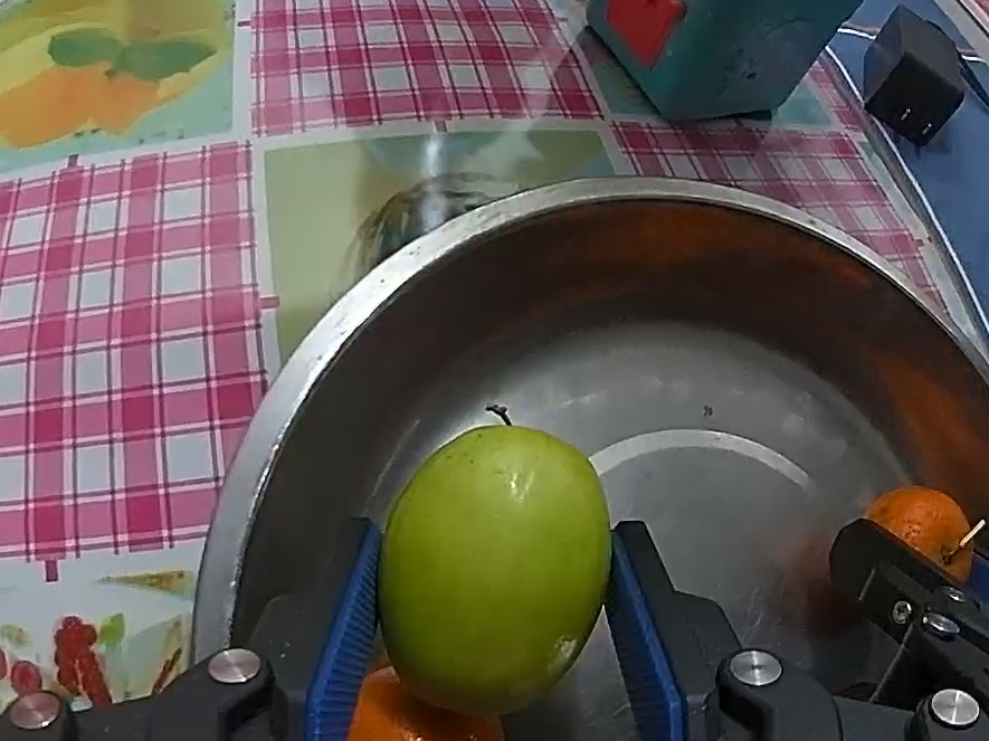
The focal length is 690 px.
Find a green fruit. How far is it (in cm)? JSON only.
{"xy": [495, 549], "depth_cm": 9.6}
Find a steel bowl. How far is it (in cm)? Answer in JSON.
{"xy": [743, 372], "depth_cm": 18.8}
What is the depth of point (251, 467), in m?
0.12
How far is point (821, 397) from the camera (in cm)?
18.8
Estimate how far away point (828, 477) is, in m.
0.18
